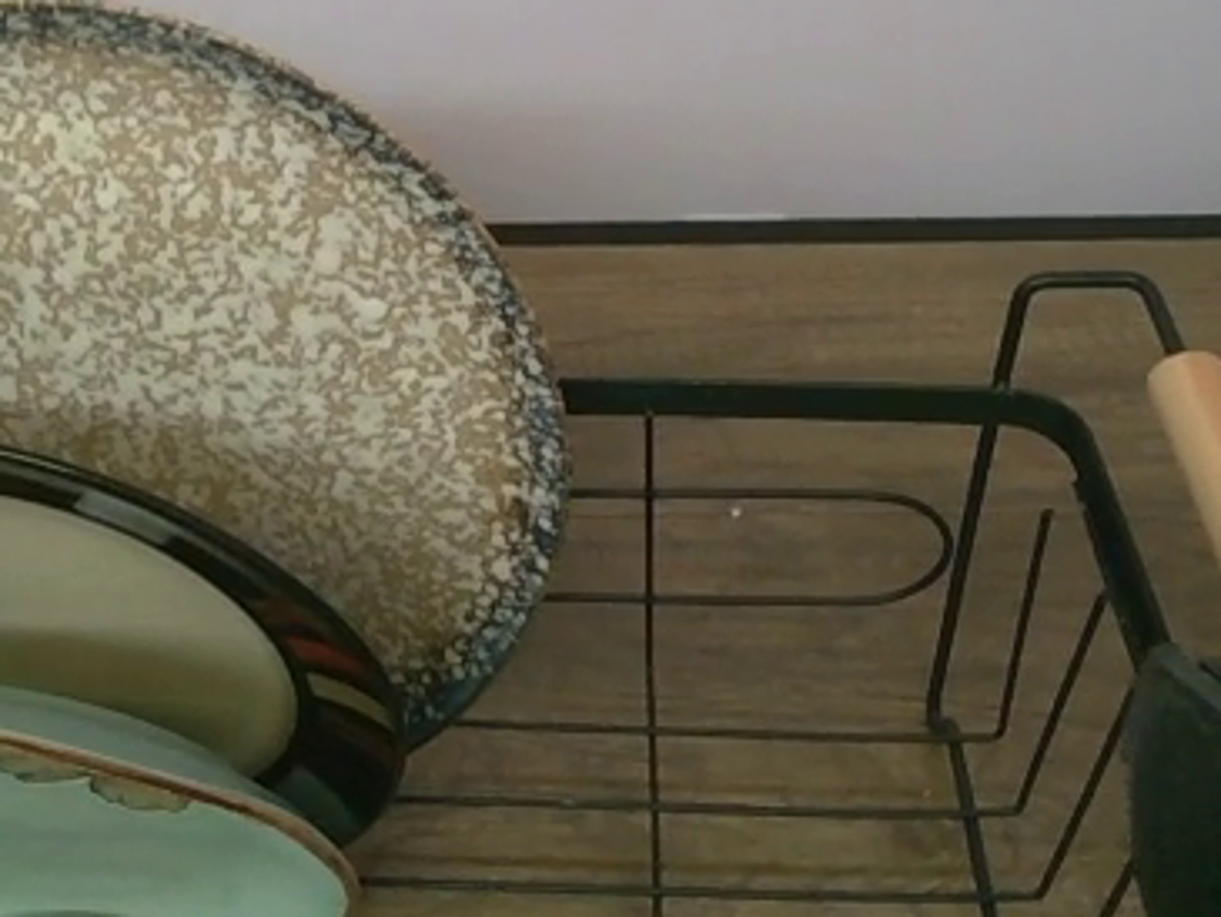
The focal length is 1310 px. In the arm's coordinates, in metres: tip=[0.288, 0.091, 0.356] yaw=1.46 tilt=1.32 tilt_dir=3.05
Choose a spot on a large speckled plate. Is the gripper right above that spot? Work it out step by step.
Large speckled plate: at (78, 232)
Going straight down, the gripper lands: below the image
Gap right in the image ≈ -0.131 m
Gap up in the image ≈ 0.230 m
Image right, in the arm's axes = (cos(yaw), sin(yaw)) = (cos(1.46), sin(1.46)) = (0.111, 0.994)
Image up, in the arm's axes = (-sin(yaw), cos(yaw)) = (-0.994, 0.111)
Move = gap right · image right + gap up · image up = -0.131 · (0.111, 0.994) + 0.230 · (-0.994, 0.111) = (-0.243, -0.105) m
Target = tip + move = (0.288, 0.091) + (-0.243, -0.105) = (0.045, -0.014) m
Length of the move = √((-0.243)² + (-0.105)²) = 0.265 m
Lined up (within 0.02 m)? 0.265 ≥ 0.02, so no
